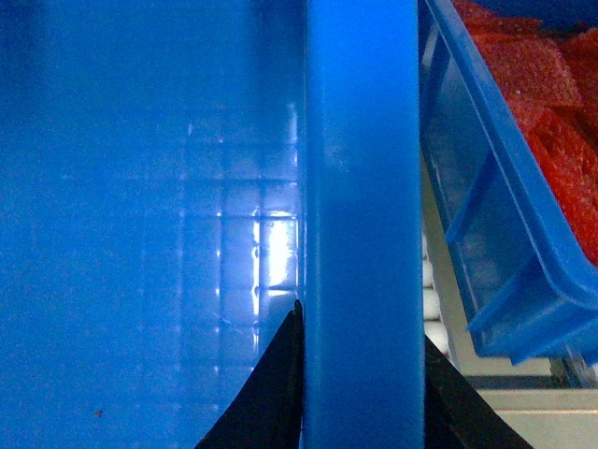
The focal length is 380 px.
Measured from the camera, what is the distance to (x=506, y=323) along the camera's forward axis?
29.2cm

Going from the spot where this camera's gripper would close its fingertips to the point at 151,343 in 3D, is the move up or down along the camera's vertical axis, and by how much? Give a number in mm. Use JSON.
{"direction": "down", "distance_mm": 38}

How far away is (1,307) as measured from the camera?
0.625ft

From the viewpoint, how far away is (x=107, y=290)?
21.0cm

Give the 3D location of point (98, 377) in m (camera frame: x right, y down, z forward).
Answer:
(-0.112, 0.078, 0.200)

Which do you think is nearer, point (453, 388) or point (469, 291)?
point (453, 388)

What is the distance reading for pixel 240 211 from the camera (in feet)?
0.73

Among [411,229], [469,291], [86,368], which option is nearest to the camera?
[411,229]

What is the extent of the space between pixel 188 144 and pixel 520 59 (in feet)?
1.41

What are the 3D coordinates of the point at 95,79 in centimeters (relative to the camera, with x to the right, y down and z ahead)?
(-12.8, -9.3, 22.6)

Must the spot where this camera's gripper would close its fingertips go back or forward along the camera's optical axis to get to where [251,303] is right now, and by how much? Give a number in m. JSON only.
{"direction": "forward", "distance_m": 0.112}

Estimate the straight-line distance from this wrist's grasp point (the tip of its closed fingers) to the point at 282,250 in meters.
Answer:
0.13

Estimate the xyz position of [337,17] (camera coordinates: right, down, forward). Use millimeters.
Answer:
(6, -37, 64)

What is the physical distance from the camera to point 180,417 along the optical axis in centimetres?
20.1

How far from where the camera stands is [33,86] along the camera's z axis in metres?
0.23

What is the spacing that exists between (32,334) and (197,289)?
0.313ft

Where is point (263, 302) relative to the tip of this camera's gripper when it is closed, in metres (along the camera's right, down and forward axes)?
(-0.034, 0.018, 0.114)

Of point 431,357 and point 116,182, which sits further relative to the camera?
point 116,182

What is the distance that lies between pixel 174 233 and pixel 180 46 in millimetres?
119

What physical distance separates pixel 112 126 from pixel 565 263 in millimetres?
261

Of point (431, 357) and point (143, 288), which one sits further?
point (143, 288)

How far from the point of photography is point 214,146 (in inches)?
8.79

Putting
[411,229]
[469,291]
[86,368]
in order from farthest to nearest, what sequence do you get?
[469,291], [86,368], [411,229]

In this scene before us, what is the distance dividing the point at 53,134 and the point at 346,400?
23.8cm

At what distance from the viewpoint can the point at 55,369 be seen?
0.20 m

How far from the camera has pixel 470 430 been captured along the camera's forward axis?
6.4 centimetres

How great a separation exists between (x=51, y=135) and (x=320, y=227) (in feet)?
0.74
